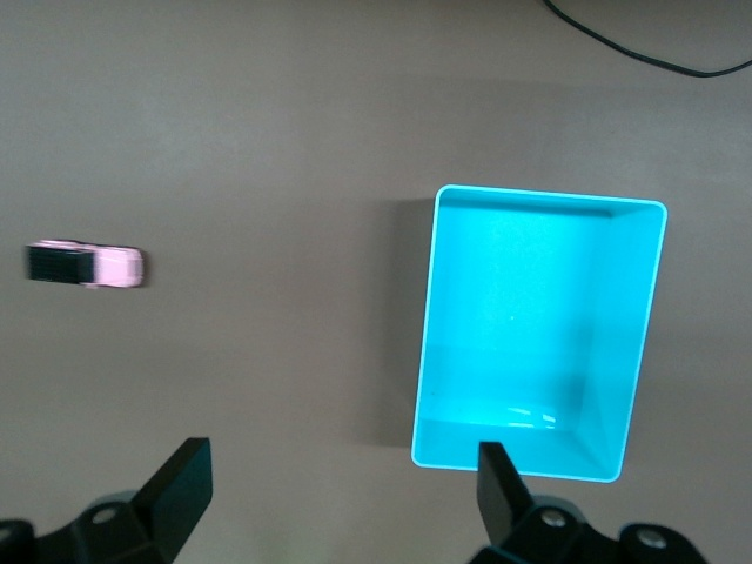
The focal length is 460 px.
How far does the camera sit from the turquoise bin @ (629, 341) in cm? Number only. Answer: 49.1
How far apart sideways are the gripper tips and the turquoise bin, and in what direction in cm? Number only. Count right as positive. Answer: 28.6
